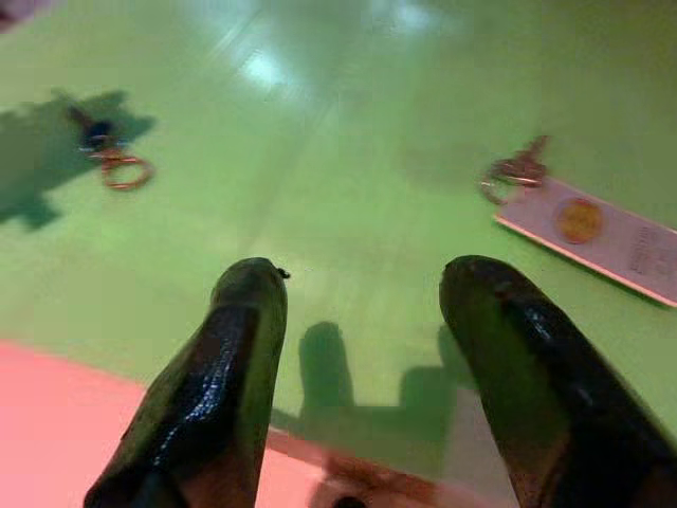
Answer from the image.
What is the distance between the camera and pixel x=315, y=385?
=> Close to 15.0 centimeters.
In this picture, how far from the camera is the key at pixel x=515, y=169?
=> I'd estimate 21.1 centimeters.
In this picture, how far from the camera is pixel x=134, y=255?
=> Depth: 18.1 centimeters.
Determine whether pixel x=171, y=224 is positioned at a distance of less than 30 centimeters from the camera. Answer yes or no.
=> Yes.
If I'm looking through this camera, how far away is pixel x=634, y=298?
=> 17.2 centimeters.
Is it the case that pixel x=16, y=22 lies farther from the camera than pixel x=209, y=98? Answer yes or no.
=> Yes.
